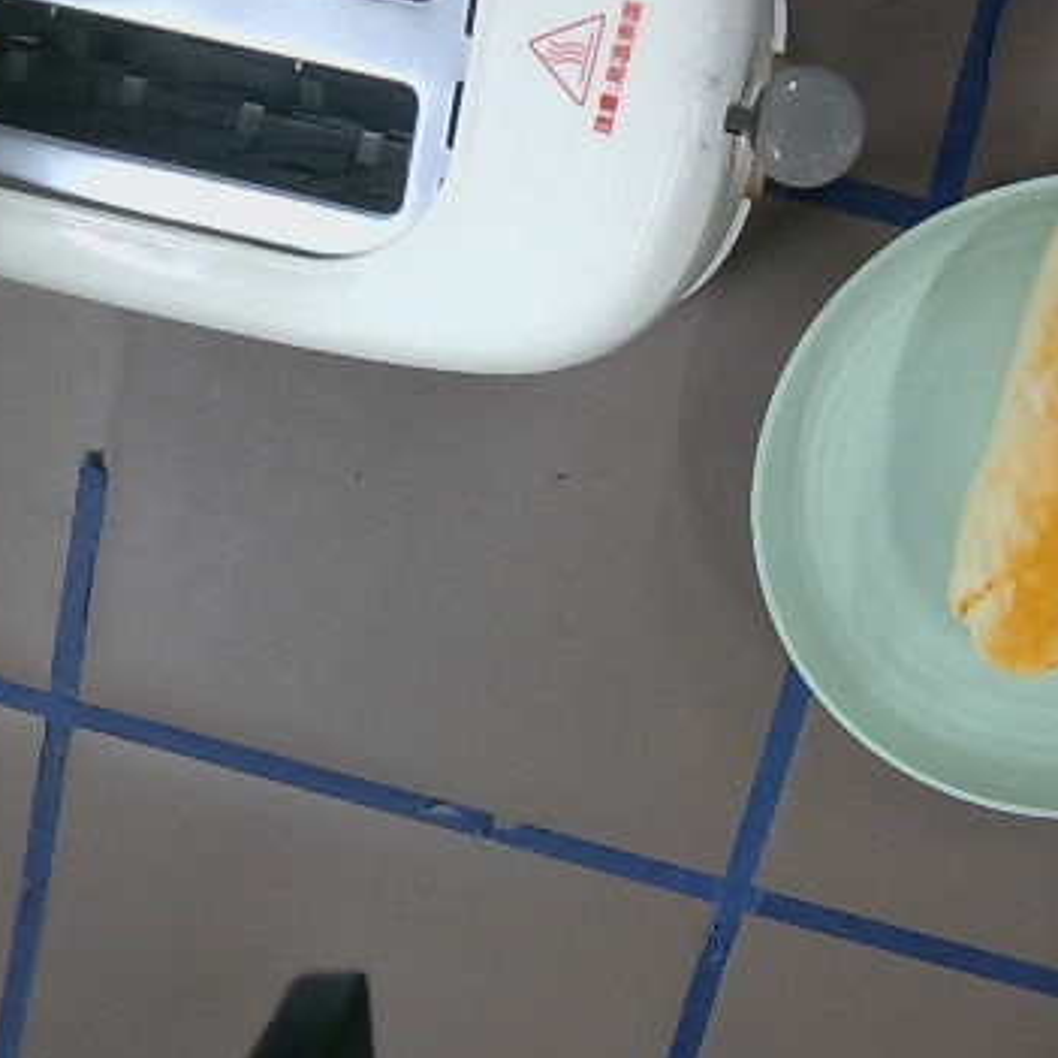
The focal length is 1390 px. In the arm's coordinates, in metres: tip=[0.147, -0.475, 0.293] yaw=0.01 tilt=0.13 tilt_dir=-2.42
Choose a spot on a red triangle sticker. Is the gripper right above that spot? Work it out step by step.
Red triangle sticker: pixel (568, 52)
Where the gripper would land: (815, 514)
Error right in the image ~ -0.046 m
Error up in the image ~ 0.121 m
Image right, in the arm's axes = (cos(yaw), sin(yaw)) = (cos(0.01), sin(0.01)) = (1.000, 0.010)
Image up, in the arm's axes = (-sin(yaw), cos(yaw)) = (-0.010, 1.000)
Move = error right * image right + error up * image up = -0.046 * (1.000, 0.010) + 0.121 * (-0.010, 1.000) = (-0.047, 0.121) m
Goal = tip + move = (0.147, -0.475) + (-0.047, 0.121) = (0.100, -0.354) m
Length of the move = sqrt((-0.047)**2 + 0.121**2) = 0.130 m
Lined up (within 0.02 m)? 0.130 >= 0.02, so no
